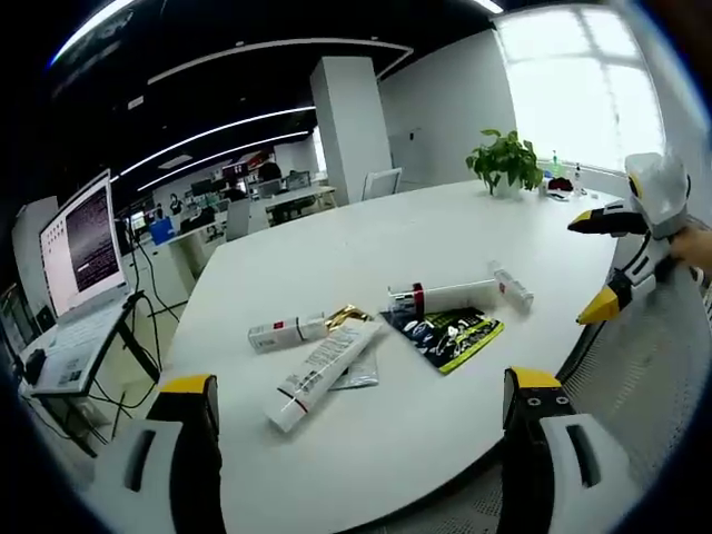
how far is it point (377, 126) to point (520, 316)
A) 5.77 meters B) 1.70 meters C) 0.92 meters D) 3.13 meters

D) 3.13 meters

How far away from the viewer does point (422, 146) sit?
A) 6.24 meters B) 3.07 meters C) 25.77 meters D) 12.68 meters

B) 3.07 meters

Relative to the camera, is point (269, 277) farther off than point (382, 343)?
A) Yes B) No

A) Yes

